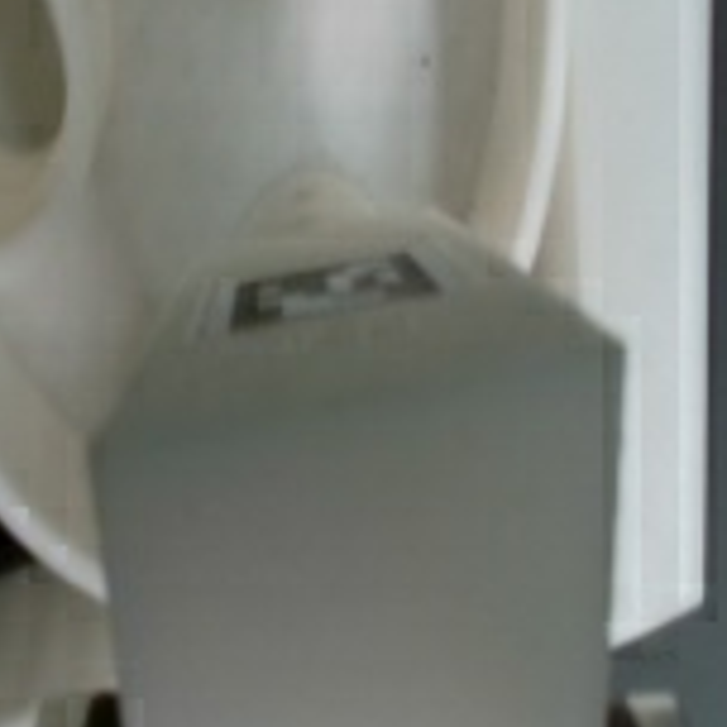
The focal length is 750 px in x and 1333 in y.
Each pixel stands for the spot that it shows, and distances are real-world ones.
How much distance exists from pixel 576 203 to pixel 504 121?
1.5 centimetres

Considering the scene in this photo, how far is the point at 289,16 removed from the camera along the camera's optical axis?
0.412 ft

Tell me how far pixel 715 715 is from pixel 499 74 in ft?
0.355

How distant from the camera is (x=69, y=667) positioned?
126mm

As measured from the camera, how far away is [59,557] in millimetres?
117

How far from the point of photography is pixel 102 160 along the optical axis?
0.417ft

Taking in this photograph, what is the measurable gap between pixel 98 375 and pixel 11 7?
0.125 feet

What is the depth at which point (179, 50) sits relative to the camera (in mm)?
124

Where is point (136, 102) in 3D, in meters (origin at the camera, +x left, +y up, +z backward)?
(0.039, 0.025, -0.126)

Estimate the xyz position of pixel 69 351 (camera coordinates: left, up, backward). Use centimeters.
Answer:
(5.2, 0.1, -13.1)

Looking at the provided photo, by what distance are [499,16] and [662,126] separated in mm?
27

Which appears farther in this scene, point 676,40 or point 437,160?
point 437,160

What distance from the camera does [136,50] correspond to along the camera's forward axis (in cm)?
12.4

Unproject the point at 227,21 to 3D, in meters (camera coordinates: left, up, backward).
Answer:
(0.023, 0.032, -0.124)

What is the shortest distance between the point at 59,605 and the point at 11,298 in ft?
0.110

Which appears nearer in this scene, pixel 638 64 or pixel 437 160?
pixel 638 64

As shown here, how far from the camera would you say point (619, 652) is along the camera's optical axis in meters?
0.173

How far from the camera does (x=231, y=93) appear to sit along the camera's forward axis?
12.7 cm

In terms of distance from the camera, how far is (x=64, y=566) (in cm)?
11.7
